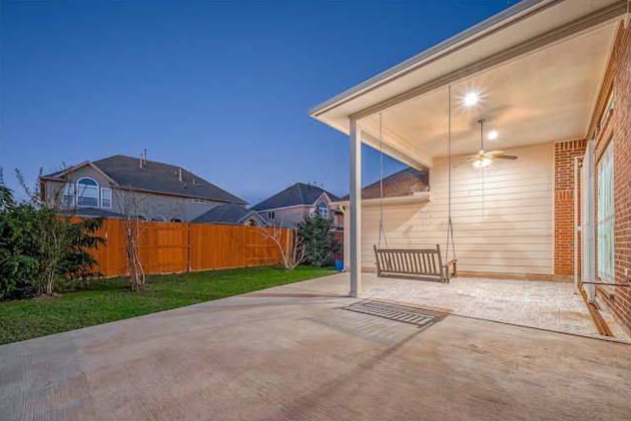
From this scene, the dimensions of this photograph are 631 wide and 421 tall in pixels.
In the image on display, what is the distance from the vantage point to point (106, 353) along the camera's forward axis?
8.59 feet

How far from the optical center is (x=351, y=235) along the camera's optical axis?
488 centimetres

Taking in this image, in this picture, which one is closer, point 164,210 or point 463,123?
point 463,123

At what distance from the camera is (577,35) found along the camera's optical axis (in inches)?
115

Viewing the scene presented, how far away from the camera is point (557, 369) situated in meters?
2.21

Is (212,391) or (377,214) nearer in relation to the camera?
(212,391)

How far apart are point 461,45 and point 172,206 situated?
17401mm

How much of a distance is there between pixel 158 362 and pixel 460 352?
8.99ft

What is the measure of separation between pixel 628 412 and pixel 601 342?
58.3 inches

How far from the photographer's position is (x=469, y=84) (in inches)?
165

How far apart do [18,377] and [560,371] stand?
169 inches

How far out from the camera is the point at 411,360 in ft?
7.86

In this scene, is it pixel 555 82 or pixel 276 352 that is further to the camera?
pixel 555 82

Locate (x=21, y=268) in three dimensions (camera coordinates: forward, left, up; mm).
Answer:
(4686, 5020, -997)

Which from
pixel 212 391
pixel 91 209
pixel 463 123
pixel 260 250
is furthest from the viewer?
pixel 91 209

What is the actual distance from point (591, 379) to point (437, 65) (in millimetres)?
3559

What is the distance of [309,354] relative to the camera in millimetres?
2543

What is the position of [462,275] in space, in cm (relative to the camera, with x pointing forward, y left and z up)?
(763, -410, -182)

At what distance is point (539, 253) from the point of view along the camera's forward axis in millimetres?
6740

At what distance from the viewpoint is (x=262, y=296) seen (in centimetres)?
509

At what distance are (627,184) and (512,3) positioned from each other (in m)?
2.22

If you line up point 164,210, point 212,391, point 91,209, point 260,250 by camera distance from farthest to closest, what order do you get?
point 164,210, point 91,209, point 260,250, point 212,391

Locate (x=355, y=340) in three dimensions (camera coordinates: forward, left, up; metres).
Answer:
(2.89, -0.43, -1.37)
